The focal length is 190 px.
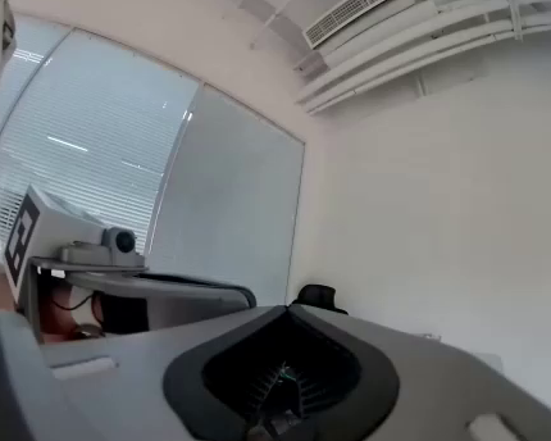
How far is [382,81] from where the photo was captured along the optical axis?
139.1 cm

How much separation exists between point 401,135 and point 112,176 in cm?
229.6

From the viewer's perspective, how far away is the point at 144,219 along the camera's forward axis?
3.751ft

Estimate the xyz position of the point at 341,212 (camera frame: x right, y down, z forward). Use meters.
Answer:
(0.667, -0.082, 1.885)

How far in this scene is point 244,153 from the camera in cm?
158.9

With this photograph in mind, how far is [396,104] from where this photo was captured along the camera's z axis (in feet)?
5.01

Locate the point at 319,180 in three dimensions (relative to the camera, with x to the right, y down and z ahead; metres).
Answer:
(0.504, -0.461, 2.137)

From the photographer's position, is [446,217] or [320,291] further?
[320,291]

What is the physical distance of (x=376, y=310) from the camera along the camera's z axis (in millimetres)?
1404

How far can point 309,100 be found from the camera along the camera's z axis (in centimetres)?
193.4

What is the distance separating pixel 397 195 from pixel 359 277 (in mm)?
788

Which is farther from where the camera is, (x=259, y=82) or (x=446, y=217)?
(x=259, y=82)

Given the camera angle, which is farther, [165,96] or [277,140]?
[277,140]

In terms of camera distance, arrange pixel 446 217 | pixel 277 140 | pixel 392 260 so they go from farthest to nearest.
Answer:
pixel 277 140 > pixel 392 260 > pixel 446 217

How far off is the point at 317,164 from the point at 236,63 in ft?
4.50

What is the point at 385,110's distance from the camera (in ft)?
5.34

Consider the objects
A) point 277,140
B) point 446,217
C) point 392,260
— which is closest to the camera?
point 446,217

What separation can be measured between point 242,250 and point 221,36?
2087 mm

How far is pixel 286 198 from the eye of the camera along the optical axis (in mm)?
1846

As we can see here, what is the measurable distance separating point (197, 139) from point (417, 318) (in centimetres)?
212.1

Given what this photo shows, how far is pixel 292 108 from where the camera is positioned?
194.7 centimetres

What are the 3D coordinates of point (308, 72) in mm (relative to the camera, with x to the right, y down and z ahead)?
(381, -1808, 1975)

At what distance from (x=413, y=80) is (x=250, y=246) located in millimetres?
2264
